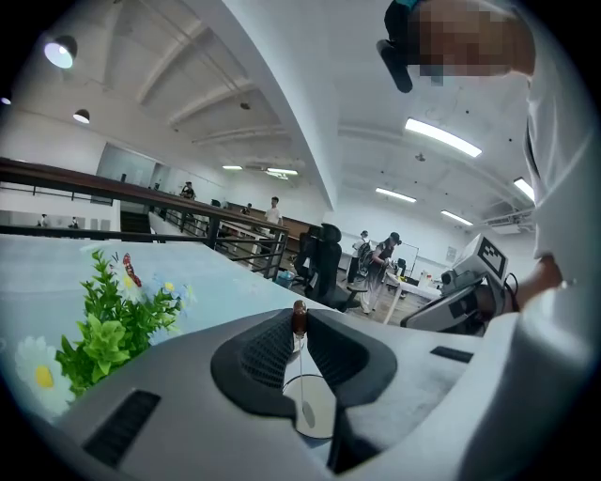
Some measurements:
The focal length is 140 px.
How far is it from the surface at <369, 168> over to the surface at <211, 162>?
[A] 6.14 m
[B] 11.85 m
A

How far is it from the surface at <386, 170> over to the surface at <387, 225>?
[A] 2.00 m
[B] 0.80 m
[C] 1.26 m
A

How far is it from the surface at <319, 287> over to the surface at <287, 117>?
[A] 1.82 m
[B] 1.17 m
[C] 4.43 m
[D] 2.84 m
A

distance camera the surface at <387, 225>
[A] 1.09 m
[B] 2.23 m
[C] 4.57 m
C

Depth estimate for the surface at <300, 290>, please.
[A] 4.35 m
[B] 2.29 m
B

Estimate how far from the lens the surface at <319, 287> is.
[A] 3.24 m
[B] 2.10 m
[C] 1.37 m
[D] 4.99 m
C

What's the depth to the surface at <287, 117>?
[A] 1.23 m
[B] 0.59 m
A

